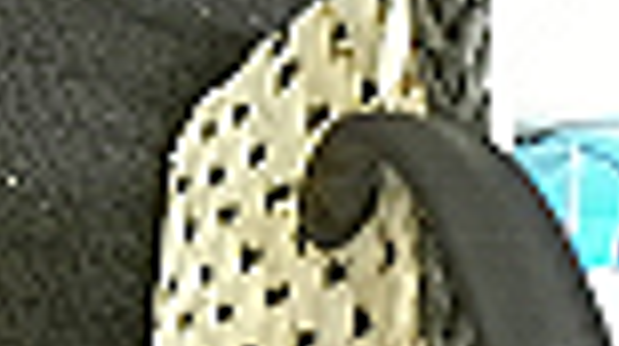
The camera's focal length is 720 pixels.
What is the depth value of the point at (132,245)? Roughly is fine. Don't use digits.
Thirty centimetres

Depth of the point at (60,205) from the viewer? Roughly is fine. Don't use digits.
Twenty-nine centimetres

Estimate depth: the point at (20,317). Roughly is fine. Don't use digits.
Twenty-seven centimetres

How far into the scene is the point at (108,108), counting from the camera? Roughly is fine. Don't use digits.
Thirty-one centimetres

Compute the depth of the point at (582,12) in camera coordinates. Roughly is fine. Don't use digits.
Twenty-three centimetres

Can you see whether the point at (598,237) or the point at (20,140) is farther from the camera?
The point at (20,140)

